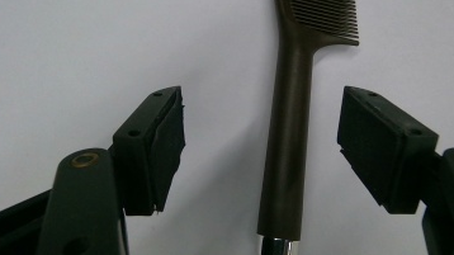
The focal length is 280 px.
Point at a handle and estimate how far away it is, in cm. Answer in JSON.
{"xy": [280, 204], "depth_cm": 11.8}
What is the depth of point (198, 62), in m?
0.153
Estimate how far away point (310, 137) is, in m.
0.146
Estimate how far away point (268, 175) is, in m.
0.125
